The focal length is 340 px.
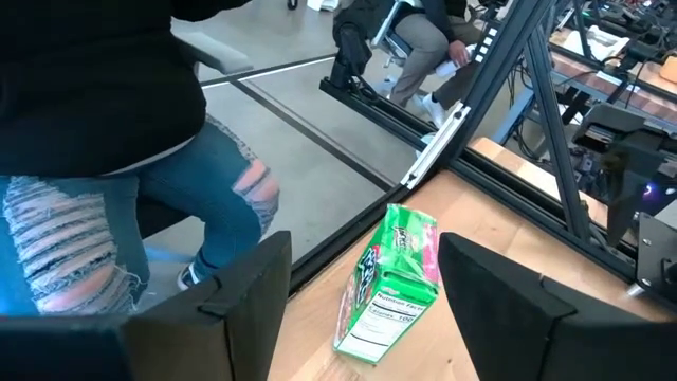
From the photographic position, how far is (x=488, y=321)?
0.259 ft

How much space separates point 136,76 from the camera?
553mm

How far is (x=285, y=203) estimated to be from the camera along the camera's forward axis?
5.077 feet

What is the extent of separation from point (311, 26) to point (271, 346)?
397.6 centimetres

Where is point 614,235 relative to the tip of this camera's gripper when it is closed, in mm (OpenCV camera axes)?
(206, 18, 156)

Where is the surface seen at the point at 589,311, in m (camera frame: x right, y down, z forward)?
(0.045, 0.022, 0.060)

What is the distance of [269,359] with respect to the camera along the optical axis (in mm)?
85

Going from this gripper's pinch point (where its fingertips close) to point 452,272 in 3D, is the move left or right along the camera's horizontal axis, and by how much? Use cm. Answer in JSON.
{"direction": "right", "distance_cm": 2.2}

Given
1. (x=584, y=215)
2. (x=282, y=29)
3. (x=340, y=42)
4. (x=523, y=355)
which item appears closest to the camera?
(x=523, y=355)

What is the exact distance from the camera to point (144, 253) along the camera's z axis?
63.9 centimetres

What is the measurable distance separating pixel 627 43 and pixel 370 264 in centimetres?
177.7

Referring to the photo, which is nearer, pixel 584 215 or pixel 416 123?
pixel 584 215

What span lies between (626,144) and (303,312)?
0.301 meters

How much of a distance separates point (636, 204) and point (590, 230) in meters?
0.259

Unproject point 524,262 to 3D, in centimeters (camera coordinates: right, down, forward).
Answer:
(24.7, 9.8, 45.0)

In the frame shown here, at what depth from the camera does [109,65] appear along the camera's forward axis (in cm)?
51.2

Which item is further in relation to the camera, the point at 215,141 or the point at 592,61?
the point at 592,61

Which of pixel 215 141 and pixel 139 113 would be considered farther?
pixel 215 141

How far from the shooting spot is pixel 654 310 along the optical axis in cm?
44.3

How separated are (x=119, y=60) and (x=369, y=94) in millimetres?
419

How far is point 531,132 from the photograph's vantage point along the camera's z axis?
2389 mm

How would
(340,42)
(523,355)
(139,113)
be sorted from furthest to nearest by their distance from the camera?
(340,42) > (139,113) > (523,355)

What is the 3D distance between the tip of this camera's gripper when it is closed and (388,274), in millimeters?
126

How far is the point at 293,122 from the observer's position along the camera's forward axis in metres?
2.093

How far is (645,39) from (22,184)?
2.049 metres

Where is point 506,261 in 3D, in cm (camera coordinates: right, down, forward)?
(4.1, 1.8, 8.2)

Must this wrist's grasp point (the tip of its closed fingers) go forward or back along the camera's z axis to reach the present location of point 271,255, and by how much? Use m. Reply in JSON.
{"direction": "back", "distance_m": 0.024}
